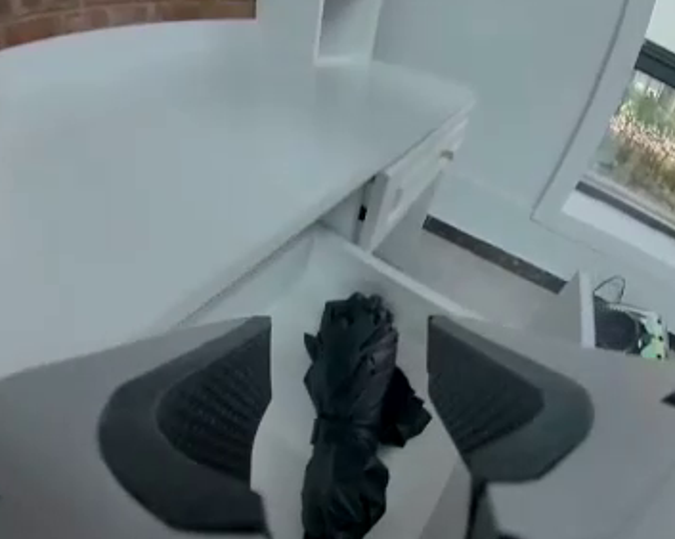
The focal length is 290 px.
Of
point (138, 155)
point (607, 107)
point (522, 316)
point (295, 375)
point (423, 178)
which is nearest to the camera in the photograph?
point (138, 155)

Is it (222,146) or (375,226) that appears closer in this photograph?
(222,146)

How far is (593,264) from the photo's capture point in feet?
3.39

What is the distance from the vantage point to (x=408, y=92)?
20.40 inches

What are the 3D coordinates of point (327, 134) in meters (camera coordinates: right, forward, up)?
(-0.013, 0.324, 0.164)

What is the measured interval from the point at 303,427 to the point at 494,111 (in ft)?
3.77

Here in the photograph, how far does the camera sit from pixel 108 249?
0.586ft

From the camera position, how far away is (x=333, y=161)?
0.936ft

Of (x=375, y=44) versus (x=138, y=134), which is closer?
(x=138, y=134)

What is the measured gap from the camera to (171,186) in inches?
8.93

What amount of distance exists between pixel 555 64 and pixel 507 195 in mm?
567

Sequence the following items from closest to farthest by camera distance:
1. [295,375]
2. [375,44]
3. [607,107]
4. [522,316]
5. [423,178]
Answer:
[295,375] → [423,178] → [607,107] → [375,44] → [522,316]

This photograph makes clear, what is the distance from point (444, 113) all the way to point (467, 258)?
100.8 centimetres

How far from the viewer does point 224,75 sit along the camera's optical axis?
16.98 inches

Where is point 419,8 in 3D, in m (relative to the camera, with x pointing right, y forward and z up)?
(0.313, 0.759, 0.963)

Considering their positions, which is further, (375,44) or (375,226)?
(375,44)

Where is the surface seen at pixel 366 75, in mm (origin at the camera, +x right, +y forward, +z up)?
(66, 569, 453)

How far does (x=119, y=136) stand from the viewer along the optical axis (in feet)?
0.86

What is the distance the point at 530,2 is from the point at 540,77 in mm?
273

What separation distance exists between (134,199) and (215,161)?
0.09 m

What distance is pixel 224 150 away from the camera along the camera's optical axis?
27.3 centimetres

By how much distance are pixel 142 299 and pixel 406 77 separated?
29.95 inches

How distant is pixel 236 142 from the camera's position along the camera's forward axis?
0.28m
